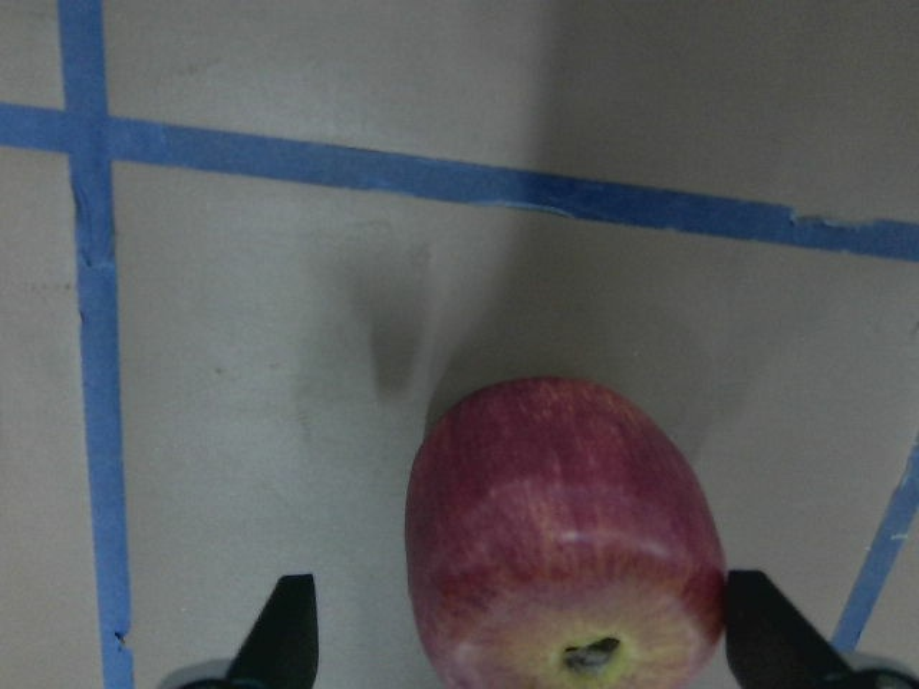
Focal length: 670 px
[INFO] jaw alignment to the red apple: 8 mm right and 20 mm up.
